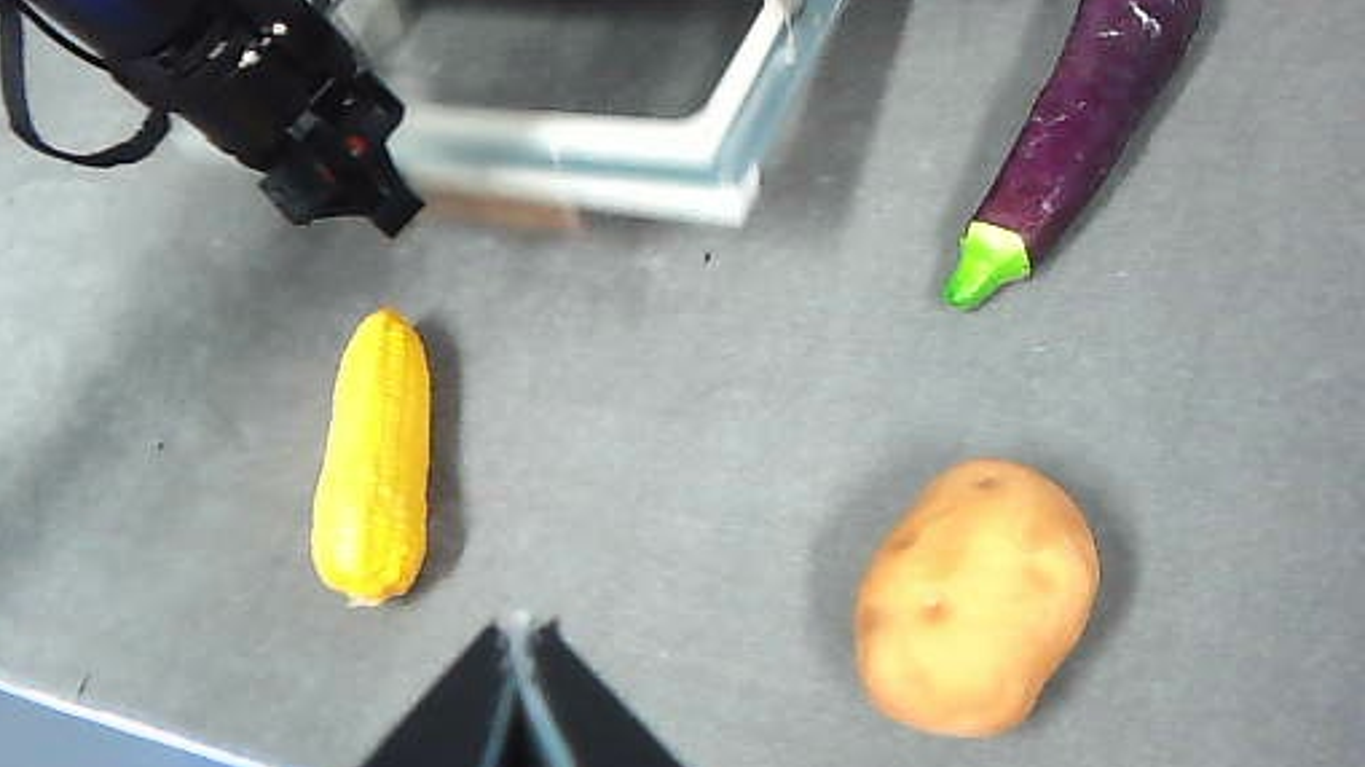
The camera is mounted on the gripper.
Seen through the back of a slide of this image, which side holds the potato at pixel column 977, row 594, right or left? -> Left
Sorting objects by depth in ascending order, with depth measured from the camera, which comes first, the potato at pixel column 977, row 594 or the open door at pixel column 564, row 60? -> The potato
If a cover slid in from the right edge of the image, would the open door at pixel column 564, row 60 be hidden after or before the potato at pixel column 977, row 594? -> After
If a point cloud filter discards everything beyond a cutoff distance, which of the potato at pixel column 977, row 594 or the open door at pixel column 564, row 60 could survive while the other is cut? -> The potato
